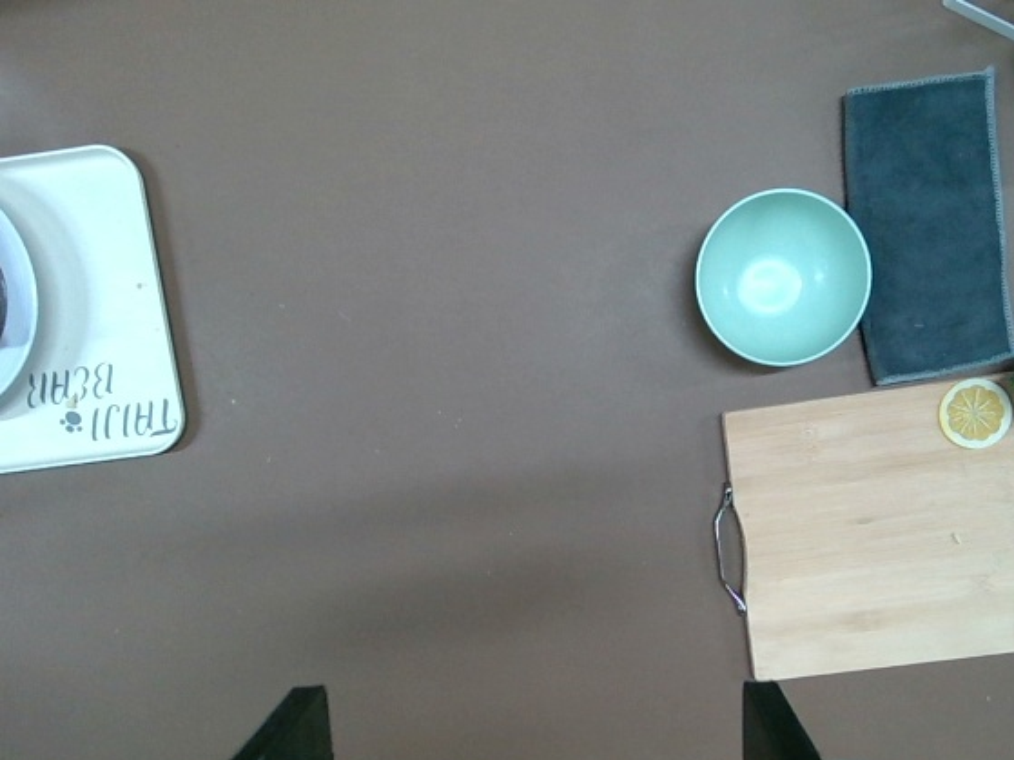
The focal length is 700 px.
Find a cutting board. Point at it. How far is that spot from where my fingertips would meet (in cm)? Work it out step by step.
Where the fingertips would meet: at (538, 693), depth ≈ 16.4 cm
Cutting board: at (884, 534), depth ≈ 59.2 cm
Forward = object depth − fingertip depth = 59.2 − 16.4 = 42.8 cm
Right of the fingertips ≈ 26.4 cm
Down from the fingertips ≈ 2.2 cm
Total distance = √(forward² + right² + down²) = √(42.8² + 26.4² + 2.2²) = 50.3 cm
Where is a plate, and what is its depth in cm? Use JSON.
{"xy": [22, 309], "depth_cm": 59.6}
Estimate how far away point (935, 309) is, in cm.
58.0
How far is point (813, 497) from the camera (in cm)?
59.2
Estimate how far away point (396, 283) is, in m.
0.596
